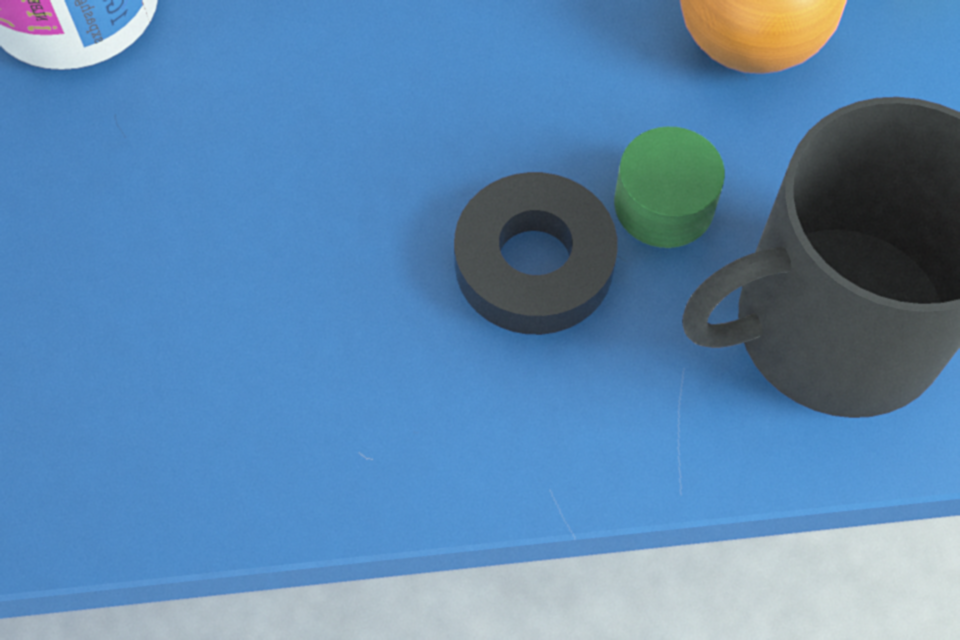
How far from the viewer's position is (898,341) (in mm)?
514

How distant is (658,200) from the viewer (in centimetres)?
59.5

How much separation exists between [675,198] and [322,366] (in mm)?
167

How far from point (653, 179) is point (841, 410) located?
0.13 meters

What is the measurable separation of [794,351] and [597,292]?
0.09 meters

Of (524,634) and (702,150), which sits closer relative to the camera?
(702,150)

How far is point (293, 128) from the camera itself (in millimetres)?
645

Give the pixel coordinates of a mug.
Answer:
[875,239]

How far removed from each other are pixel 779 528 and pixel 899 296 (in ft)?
0.38

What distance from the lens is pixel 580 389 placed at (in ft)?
1.93

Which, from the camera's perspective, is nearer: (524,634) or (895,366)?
(895,366)

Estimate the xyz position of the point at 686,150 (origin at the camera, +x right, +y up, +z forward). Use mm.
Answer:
(90, 74, 606)

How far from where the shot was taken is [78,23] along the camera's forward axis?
24.65 inches

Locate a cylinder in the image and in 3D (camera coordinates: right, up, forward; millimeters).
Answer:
(668, 186), at (81, 57, 598)

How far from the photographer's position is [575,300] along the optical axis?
58.6 centimetres

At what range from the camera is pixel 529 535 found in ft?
1.84

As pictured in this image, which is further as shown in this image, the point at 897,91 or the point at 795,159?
the point at 897,91

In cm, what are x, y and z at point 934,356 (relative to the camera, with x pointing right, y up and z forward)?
(17.5, -1.4, 53.4)

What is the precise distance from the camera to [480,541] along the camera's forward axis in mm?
560
